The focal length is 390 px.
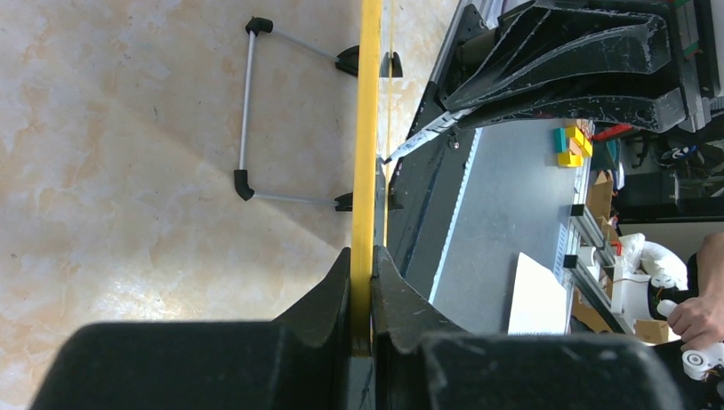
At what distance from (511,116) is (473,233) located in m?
0.339

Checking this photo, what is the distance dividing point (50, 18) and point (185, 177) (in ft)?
0.401

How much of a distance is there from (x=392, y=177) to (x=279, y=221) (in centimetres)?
16.0

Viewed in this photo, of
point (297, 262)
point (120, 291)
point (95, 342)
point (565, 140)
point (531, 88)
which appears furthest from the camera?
point (565, 140)

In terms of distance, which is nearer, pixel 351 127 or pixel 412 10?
pixel 351 127

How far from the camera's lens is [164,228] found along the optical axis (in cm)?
27.1

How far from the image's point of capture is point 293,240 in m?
0.343

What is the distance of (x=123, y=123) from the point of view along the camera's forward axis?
0.257m

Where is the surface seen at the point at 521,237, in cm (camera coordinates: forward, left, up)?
(66.3, -27.7, -5.5)

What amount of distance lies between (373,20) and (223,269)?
238 mm

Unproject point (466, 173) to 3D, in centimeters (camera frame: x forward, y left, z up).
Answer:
(54.8, -14.9, 4.4)

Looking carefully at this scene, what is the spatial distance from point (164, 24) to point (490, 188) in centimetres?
48.2

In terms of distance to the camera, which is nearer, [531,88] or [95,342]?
[95,342]

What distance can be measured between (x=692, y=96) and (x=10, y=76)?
1.174ft

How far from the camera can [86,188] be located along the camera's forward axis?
240 mm

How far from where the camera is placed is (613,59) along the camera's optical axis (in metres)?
0.174

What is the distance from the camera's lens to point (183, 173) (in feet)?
0.924

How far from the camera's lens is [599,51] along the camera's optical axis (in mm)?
177

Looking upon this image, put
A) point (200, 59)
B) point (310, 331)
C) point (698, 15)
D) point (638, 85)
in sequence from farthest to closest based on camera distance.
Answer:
point (200, 59), point (638, 85), point (698, 15), point (310, 331)

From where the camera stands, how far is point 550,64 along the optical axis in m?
0.201

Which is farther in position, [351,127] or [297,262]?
[351,127]

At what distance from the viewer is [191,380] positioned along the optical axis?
3.2 centimetres

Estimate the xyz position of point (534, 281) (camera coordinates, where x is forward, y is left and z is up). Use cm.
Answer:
(67.1, -30.4, -13.4)
